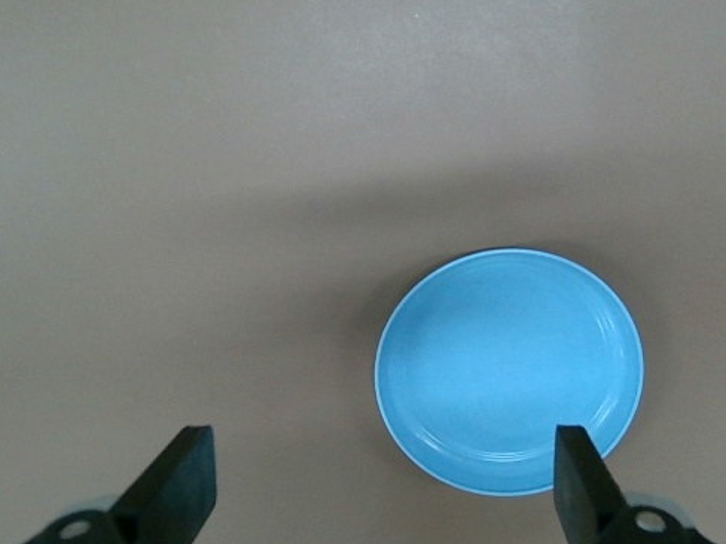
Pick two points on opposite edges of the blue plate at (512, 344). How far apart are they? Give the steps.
Real size: about 19.5 cm
Edges: (395, 437), (621, 302)
Apparent size = sqrt((621 - 395)^2 + (437 - 302)^2) = 263 px
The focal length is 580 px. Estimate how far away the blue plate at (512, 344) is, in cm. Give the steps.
Depth = focal length * real size / apparent size = 580 * 19.5 / 263 = 43.0 cm
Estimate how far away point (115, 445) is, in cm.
46.3
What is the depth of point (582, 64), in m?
0.40
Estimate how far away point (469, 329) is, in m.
0.43
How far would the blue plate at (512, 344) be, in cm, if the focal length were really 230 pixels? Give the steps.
Depth = focal length * real size / apparent size = 230 * 19.5 / 263 = 17.1 cm
